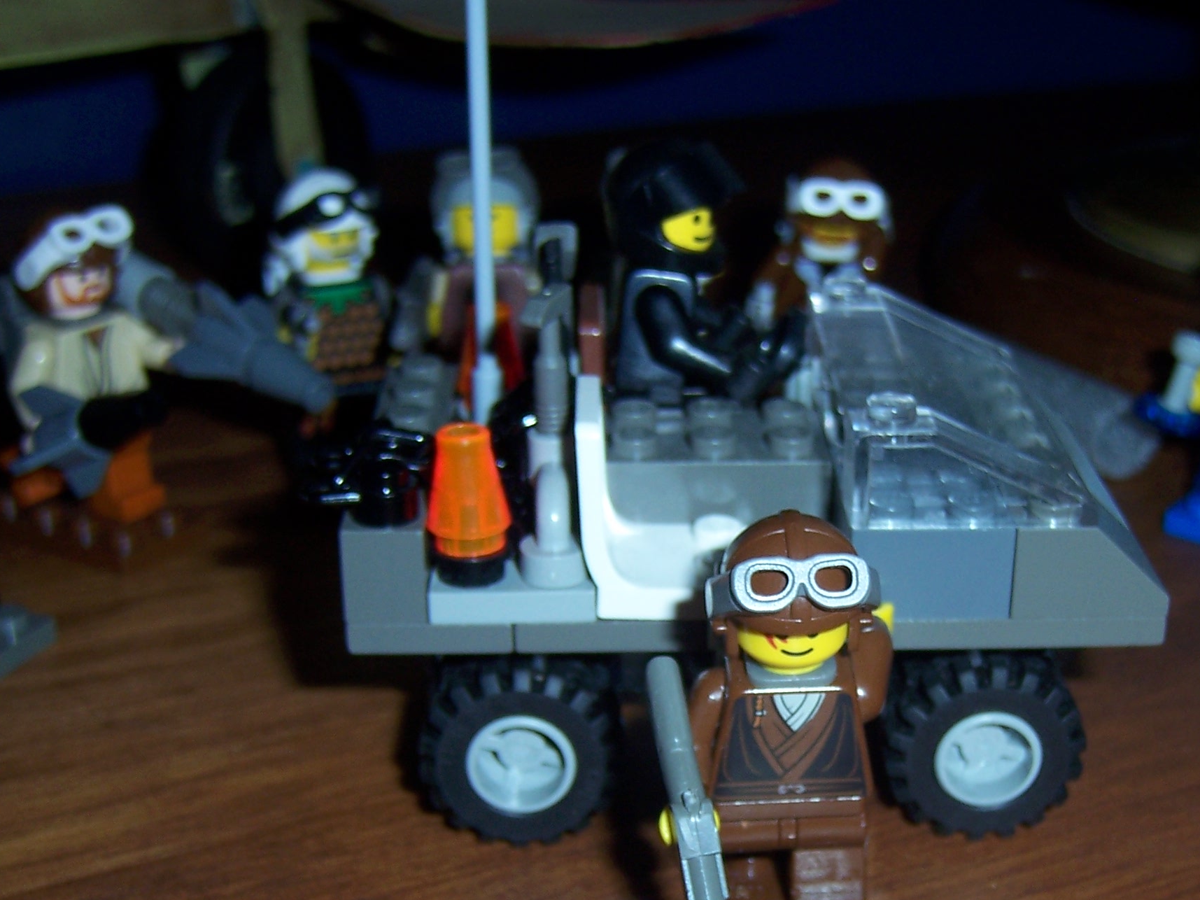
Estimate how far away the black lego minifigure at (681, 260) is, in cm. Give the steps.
Edges: (678, 139), (678, 400)
True span ≈ 2.9 cm
Apparent span = 400 - 139 = 261 px
Focal length ≈ 1870 px
Distance from the camera = focal length × true span / apparent span = 1870 × 2.9 / 261 = 20.8 cm
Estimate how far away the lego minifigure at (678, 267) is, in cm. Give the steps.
Edges: (678, 138), (678, 400)
True span ≈ 2.9 cm
Apparent span = 400 - 138 = 262 px
Distance from the camera = focal length × true span / apparent span = 1870 × 2.9 / 262 = 20.7 cm
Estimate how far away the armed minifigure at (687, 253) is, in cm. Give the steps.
Edges: (673, 139), (673, 401)
True span ≈ 2.9 cm
Apparent span = 401 - 139 = 262 px
Distance from the camera = focal length × true span / apparent span = 1870 × 2.9 / 262 = 20.7 cm
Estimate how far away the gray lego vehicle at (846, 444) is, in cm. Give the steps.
Edges: (339, 569), (1156, 574)
True span ≈ 8.9 cm
Apparent span = √((1156 - 339)² + (574 - 569)²) = 817 px
Distance from the camera = focal length × true span / apparent span = 1870 × 8.9 / 817 = 20.4 cm
